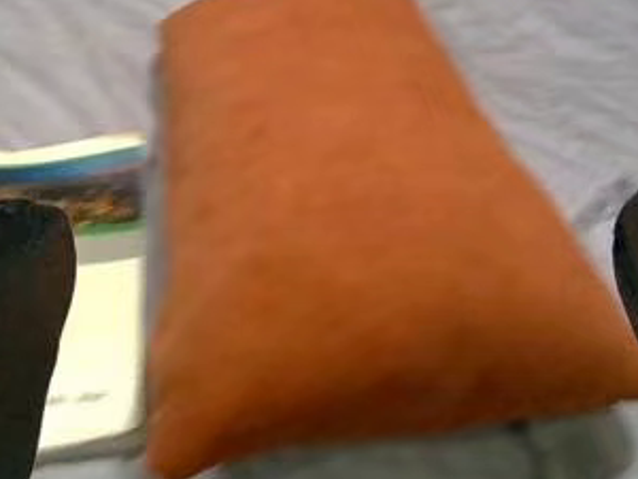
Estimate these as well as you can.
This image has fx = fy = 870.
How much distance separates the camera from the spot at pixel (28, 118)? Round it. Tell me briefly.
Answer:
Looks like 68 cm.
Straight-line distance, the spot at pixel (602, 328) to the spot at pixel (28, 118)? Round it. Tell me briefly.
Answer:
Somewhere around 48 cm.
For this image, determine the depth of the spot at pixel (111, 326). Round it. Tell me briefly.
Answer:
I'd estimate 50 cm.
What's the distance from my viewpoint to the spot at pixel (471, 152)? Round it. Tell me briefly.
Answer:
About 47 cm from the camera.
